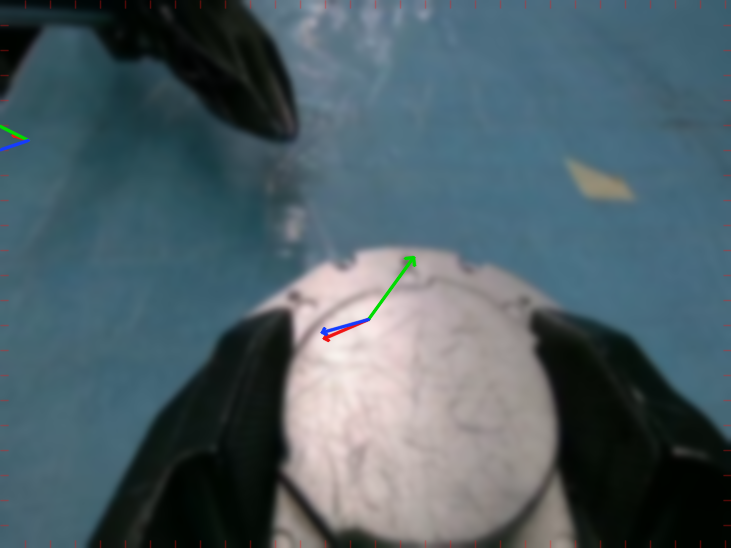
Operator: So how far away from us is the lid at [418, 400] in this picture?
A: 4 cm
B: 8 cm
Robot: B: 8 cm
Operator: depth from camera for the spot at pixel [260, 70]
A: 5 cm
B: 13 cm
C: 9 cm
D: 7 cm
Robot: B: 13 cm
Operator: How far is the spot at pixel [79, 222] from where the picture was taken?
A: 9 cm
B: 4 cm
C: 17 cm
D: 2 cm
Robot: C: 17 cm
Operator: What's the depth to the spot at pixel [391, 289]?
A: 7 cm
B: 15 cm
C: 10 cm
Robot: C: 10 cm
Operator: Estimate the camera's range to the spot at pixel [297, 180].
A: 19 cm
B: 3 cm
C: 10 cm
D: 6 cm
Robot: A: 19 cm
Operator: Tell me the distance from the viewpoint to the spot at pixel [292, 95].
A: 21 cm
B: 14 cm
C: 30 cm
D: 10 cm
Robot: B: 14 cm
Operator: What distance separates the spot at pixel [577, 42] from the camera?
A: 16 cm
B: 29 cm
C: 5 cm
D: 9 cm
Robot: B: 29 cm
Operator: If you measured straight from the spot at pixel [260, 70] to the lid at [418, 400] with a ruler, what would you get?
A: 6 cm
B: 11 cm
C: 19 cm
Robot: B: 11 cm
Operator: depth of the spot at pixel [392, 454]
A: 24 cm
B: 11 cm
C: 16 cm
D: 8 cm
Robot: D: 8 cm
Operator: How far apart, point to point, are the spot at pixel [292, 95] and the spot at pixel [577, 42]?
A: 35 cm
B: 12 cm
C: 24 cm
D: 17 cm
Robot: C: 24 cm
